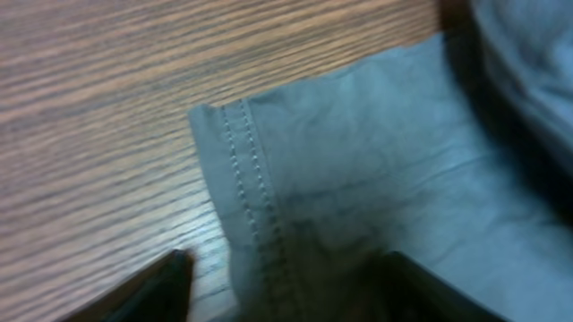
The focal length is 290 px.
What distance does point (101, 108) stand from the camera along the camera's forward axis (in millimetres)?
115

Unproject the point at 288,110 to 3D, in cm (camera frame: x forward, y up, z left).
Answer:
(11.6, 2.0, -0.2)

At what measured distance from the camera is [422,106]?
4.66 inches

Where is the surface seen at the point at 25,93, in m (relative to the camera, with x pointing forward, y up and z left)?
(0.115, 0.027, 0.103)

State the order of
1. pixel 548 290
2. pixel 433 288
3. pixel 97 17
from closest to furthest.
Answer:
1. pixel 433 288
2. pixel 548 290
3. pixel 97 17

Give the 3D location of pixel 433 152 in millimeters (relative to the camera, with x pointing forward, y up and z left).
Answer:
(113, 3, -59)

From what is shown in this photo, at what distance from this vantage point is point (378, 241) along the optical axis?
4.04 inches

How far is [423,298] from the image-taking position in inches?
2.64

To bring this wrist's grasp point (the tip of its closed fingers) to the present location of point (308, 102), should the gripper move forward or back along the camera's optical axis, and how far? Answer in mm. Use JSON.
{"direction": "forward", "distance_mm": 23}

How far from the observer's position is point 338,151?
0.11m

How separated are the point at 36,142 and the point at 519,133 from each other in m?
0.18

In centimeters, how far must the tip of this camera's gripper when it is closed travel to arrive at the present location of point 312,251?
1.2

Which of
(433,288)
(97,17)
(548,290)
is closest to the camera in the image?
(433,288)

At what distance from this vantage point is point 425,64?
122 millimetres

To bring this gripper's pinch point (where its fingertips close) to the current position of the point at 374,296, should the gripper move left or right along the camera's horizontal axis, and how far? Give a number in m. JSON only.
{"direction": "right", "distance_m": 0.031}

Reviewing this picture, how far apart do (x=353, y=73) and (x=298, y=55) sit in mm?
25

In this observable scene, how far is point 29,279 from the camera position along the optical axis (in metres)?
0.10

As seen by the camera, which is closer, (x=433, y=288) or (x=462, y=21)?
(x=433, y=288)

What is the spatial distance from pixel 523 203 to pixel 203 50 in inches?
5.52

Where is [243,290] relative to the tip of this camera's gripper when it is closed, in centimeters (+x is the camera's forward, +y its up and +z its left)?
(0.2, -0.9, 1.3)

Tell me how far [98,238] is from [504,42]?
0.14 m

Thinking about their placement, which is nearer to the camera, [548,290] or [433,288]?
[433,288]

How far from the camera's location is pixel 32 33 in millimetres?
123

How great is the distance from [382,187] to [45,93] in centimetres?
13.8

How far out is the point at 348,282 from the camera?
0.323ft

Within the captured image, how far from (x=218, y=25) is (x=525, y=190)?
14.1 cm
